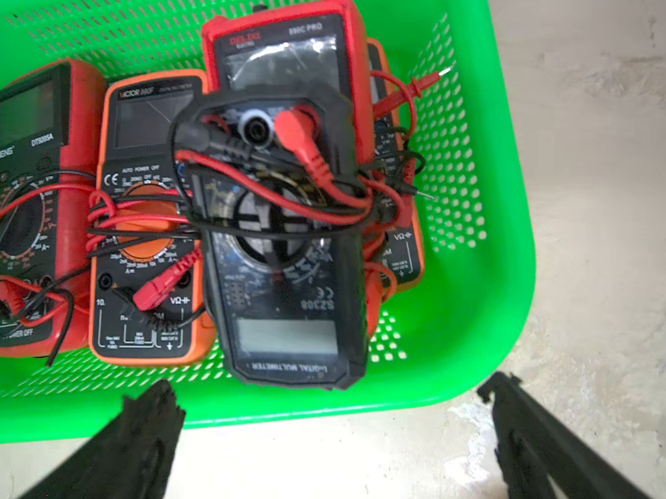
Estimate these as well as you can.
### Taking min over x of the image's centre point and the basket @ <115, 6>, which would be picked, the object or the centre?
the object

### To protect a centred gripper from the multimeter @ <137, 337>, on which side should a bumper pad go, right or left?
left

### To measure how far the multimeter @ <137, 337> is from the gripper, holding the tape's zero end at the gripper, which way would the tape run as seen from the camera, right or left?
left

